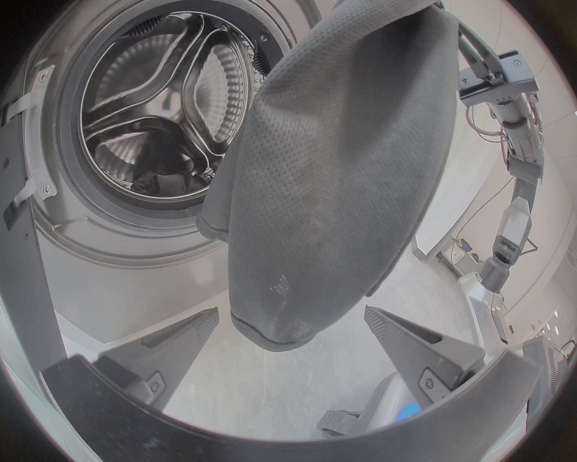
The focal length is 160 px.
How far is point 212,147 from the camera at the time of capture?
43.8 centimetres

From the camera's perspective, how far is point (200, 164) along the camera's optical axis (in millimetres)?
443

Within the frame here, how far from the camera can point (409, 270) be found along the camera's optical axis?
110.8 cm

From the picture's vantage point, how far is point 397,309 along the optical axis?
67.5cm

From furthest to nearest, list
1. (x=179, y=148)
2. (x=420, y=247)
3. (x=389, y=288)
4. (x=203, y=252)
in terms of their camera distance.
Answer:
(x=420, y=247)
(x=389, y=288)
(x=179, y=148)
(x=203, y=252)

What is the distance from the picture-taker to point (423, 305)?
0.789 meters

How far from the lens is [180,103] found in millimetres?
268

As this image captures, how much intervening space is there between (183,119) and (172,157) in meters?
0.111

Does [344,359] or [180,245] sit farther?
[344,359]

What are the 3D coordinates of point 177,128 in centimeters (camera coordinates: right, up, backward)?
(-29.7, 27.3, -31.3)

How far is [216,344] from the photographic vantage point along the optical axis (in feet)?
1.080

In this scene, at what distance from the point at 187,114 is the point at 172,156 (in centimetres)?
12.6

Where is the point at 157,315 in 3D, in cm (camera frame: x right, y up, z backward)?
(-31.7, -20.3, -27.8)

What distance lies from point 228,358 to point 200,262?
262mm

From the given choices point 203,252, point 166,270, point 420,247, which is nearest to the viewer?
point 166,270

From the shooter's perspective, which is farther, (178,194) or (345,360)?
(345,360)

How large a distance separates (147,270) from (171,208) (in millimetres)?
115

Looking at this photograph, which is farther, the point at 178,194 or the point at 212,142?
the point at 212,142

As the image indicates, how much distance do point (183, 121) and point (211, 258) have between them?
1.203 feet

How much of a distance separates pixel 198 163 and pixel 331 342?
2.383ft

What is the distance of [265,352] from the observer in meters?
0.357

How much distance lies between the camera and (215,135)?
42.2 cm

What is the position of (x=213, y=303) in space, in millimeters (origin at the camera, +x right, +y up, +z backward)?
(-225, -217, -415)
